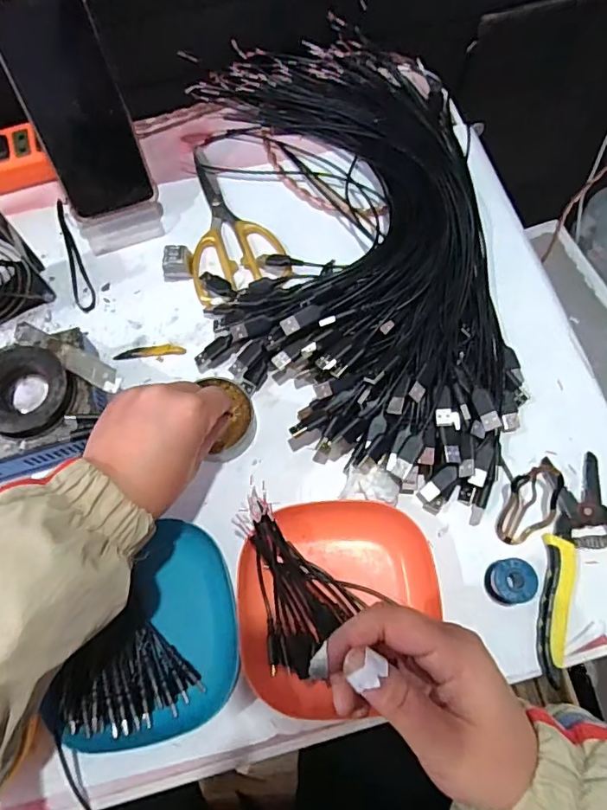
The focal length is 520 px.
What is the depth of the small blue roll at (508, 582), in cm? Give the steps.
Edges: (484, 582), (538, 582)
Actual size ≈ 4.0 cm
Apparent size = 538 − 484 = 54 px
Depth = focal length × actual size ÷ apparent size = 520 × 4.0 ÷ 54 = 38.5 cm
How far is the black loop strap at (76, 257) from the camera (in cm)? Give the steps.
Edges: (61, 200), (87, 313)
Actual size ≈ 10.9 cm
Apparent size = √((87 − 61)² + (313 − 200)²) = 116 px
Depth = focal length × actual size ÷ apparent size = 520 × 10.9 ÷ 116 = 48.9 cm
